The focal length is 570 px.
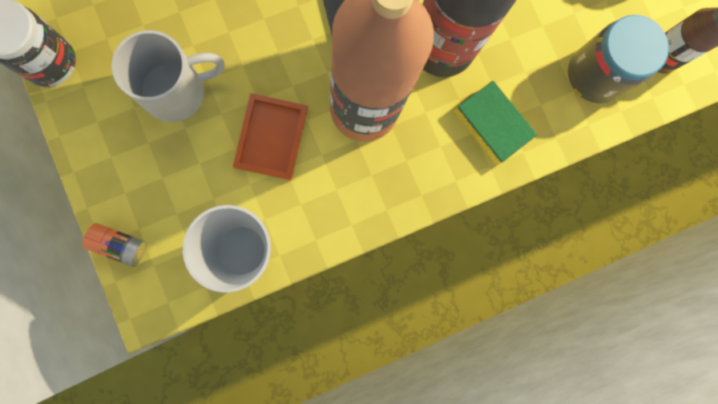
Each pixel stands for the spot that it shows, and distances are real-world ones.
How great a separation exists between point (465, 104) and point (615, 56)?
17.5cm

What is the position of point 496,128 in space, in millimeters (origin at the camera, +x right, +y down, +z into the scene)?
(170, -91, 700)

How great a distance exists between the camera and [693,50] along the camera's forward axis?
0.674 meters

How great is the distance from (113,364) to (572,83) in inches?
31.69

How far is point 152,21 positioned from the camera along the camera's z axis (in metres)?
0.715

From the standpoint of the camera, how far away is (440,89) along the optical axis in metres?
0.728

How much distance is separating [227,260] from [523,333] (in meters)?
0.774

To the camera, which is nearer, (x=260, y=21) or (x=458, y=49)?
(x=458, y=49)

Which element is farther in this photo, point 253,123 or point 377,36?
point 253,123

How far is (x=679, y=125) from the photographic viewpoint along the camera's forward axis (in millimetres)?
1606

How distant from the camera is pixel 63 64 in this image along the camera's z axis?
2.205 ft

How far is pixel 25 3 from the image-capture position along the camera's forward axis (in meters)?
0.708

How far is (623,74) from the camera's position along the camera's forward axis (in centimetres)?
64.3

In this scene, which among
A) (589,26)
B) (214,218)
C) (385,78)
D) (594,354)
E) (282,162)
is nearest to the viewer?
(385,78)

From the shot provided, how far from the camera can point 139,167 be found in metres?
0.694

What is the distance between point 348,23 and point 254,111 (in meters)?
0.276

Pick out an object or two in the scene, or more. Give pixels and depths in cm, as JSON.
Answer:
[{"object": "sponge", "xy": [495, 123], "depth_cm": 70.1}, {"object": "cup", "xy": [226, 248], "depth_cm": 68.5}, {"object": "battery", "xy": [114, 244], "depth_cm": 65.0}, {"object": "tray", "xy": [270, 136], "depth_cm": 70.5}]

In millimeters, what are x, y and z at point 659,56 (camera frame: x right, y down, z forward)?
(340, -165, 641)
